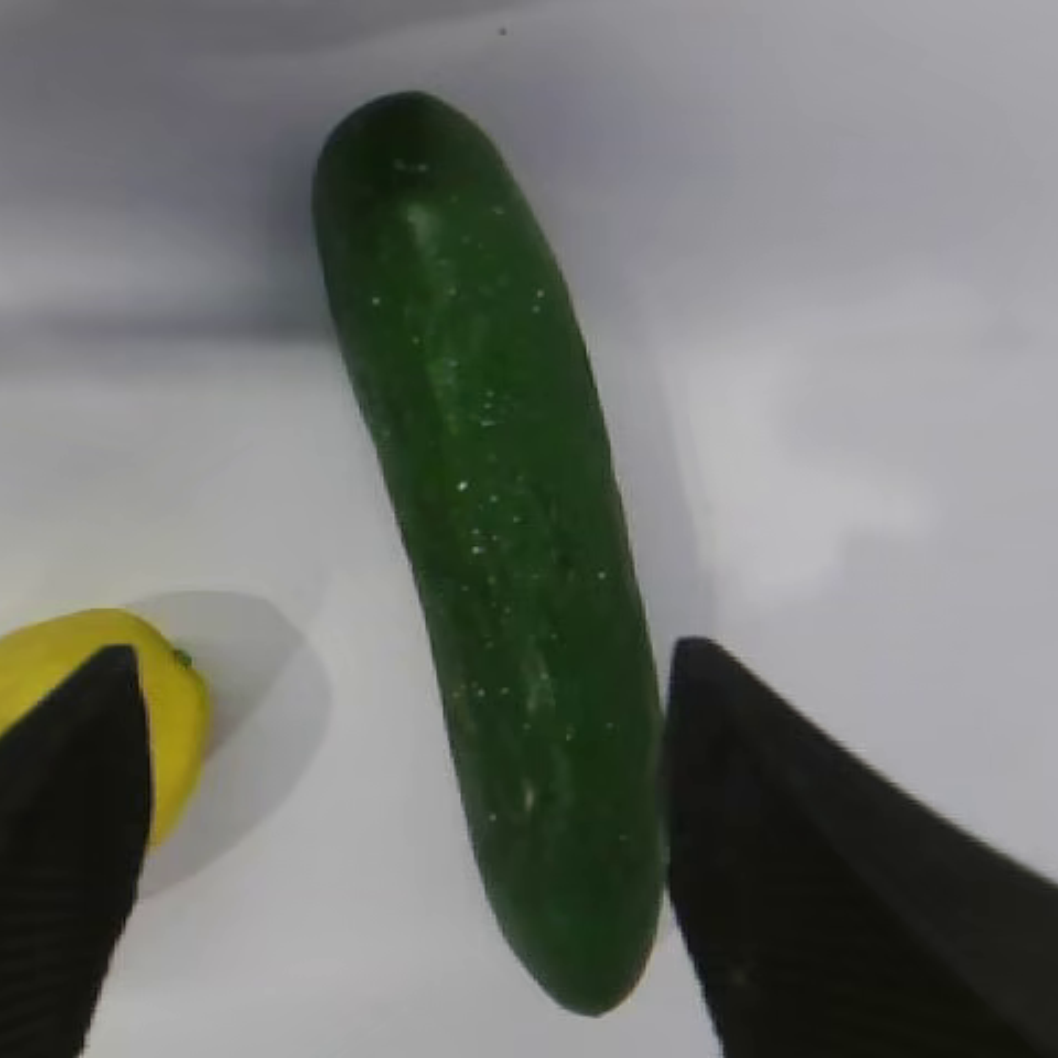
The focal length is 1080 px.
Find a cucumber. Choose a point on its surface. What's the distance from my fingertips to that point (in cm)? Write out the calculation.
Where the fingertips would meet: at (402, 714), depth ≈ 12.1 cm
Cucumber: at (448, 298), depth ≈ 18.0 cm
Forward = object depth − fingertip depth = 18.0 − 12.1 = 5.9 cm
Right of the fingertips ≈ 0.7 cm
Down from the fingertips ≈ -5.7 cm
Distance = √(forward² + right² + down²) = √(5.9² + 0.7² + (-5.7)²) = 8.2 cm
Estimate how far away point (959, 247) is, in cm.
25.4
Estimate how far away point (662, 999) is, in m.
0.23
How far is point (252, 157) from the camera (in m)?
0.22
